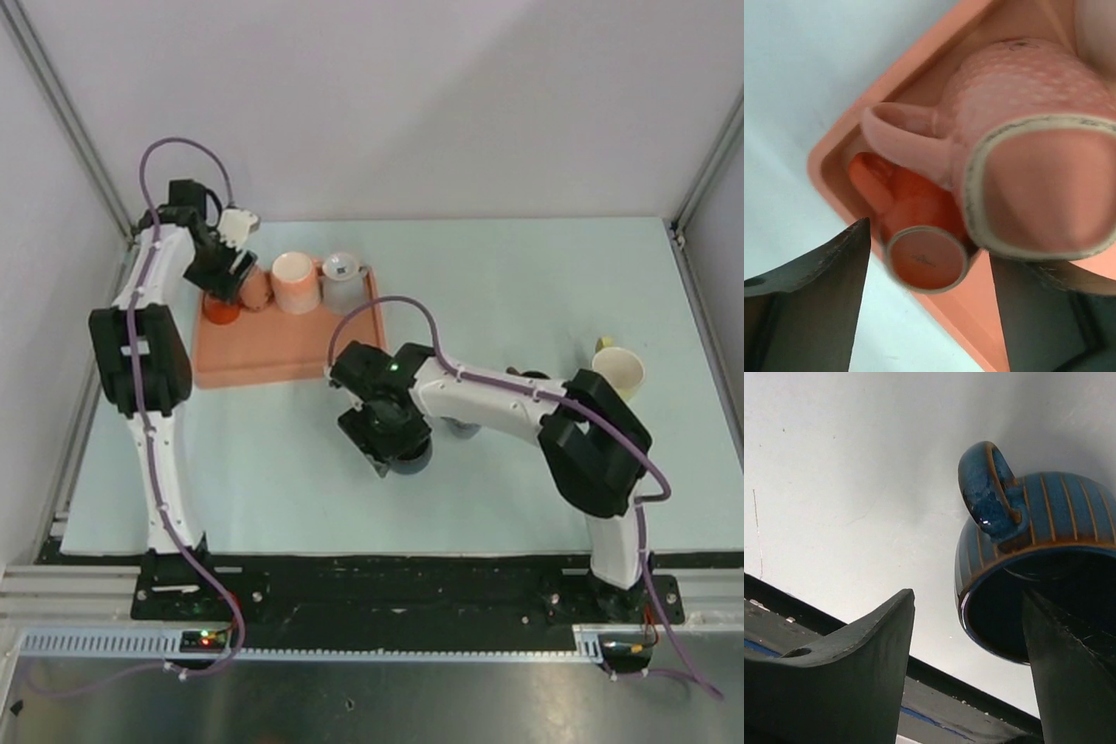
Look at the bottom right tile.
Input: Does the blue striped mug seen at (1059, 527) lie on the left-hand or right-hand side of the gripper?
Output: Right
